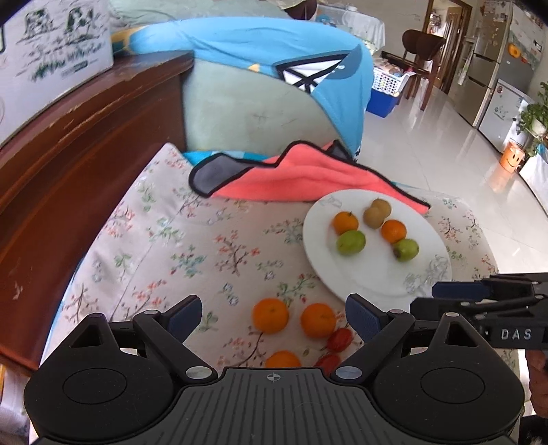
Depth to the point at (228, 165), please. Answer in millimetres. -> 345 millimetres.
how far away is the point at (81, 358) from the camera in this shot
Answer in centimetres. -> 5.4 centimetres.
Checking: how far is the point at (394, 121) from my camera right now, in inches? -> 61.6 inches.
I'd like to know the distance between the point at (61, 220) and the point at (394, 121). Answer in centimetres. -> 192.6 centimetres.
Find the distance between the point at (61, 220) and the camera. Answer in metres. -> 0.185 metres.
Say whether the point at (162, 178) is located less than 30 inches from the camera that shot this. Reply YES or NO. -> YES.
